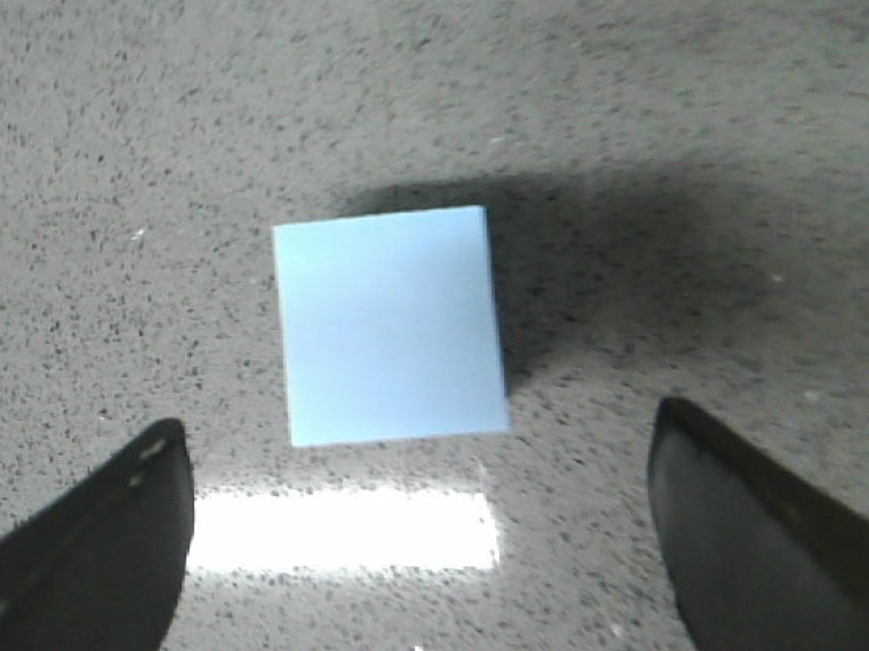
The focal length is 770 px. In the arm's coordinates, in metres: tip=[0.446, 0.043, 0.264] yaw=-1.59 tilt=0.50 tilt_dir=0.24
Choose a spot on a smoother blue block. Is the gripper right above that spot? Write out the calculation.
Smoother blue block: at (385, 294)
Where the gripper would land: (479, 417)
Gap right in the picture ≈ -0.025 m
Gap up in the picture ≈ 0.034 m
Picture right, in the arm's axes = (cos(yaw), sin(yaw)) = (cos(-1.59), sin(-1.59)) = (-0.019, -1.000)
Picture up, in the arm's axes = (-sin(yaw), cos(yaw)) = (1.000, -0.019)
Move = gap right * picture right + gap up * picture up = -0.025 * (-0.019, -1.000) + 0.034 * (1.000, -0.019) = (0.034, 0.024) m
New position = tip + move = (0.446, 0.043) + (0.034, 0.024) = (0.480, 0.067) m
Length of the move = sqrt(0.034^2 + 0.024^2) = 0.042 m
Lined up (within 0.02 m)? 0.042 >= 0.02, so no
